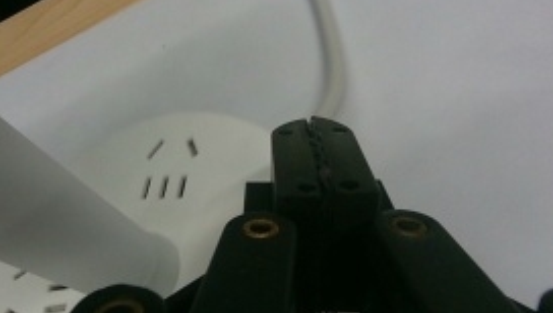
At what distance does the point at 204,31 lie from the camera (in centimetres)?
22.0

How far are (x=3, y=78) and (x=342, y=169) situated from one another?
0.792 feet

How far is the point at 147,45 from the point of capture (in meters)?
0.23

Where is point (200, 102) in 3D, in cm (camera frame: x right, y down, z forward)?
(-3.4, -2.4, 19.6)

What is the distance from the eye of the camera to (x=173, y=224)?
13.3 centimetres

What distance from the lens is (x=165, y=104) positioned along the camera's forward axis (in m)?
0.20

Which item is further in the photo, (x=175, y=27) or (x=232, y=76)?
(x=175, y=27)

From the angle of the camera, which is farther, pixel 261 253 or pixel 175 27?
pixel 175 27

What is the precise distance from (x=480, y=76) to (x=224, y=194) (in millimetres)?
106

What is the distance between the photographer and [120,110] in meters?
0.21

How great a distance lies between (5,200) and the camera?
0.252ft

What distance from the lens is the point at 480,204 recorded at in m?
0.14

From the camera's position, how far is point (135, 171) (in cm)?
14.8

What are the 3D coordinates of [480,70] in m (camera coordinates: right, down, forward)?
(0.077, -0.033, 0.167)

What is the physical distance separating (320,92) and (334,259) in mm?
114

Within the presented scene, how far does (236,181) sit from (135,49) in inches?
5.06

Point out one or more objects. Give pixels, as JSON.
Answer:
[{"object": "white cord", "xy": [324, 21]}]

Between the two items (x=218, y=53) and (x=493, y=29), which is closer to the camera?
(x=493, y=29)
